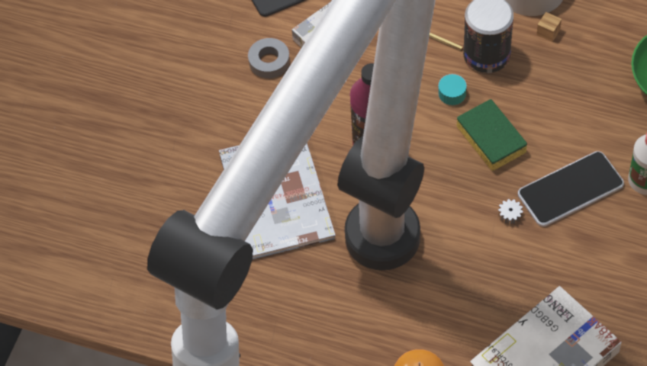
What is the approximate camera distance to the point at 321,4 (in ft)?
9.378

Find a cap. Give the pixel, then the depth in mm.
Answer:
[452, 89], 2732 mm

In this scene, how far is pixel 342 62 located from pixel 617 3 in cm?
89.3

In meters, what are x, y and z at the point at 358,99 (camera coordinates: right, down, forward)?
(0.052, -0.122, 2.587)

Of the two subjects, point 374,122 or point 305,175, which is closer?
point 374,122

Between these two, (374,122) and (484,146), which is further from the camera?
(484,146)

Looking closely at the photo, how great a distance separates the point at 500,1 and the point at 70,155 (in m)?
0.701

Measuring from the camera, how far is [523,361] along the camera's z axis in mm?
2475

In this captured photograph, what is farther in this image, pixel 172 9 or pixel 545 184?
pixel 172 9

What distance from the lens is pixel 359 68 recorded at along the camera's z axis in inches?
109.80

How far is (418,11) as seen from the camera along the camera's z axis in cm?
221.8

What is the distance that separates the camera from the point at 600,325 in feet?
8.197

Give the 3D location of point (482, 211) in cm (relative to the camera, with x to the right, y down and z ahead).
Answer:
(23.8, 4.3, 264.2)

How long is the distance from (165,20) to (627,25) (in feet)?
2.427

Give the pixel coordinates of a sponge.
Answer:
(491, 134)

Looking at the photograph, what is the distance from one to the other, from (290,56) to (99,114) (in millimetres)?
314

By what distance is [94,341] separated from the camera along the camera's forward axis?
2.555 m

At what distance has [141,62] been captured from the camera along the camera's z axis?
281.2 cm

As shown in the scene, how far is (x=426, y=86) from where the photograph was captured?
2.765 metres
